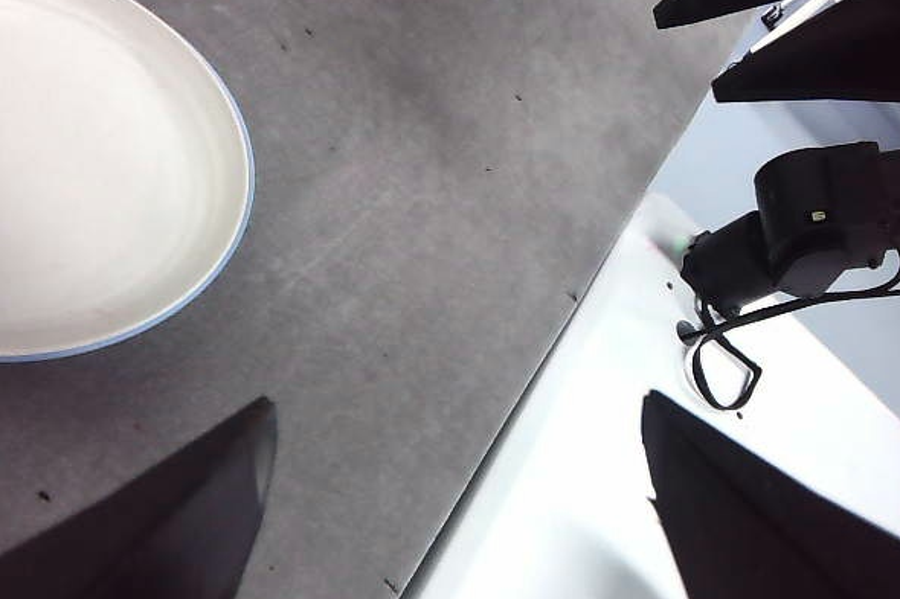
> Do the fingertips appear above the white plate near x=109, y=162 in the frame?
No
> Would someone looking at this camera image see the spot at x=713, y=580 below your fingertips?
Yes
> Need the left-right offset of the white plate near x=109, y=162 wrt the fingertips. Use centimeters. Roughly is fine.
Left 17 centimeters
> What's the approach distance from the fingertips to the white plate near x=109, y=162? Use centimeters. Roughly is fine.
22 centimeters
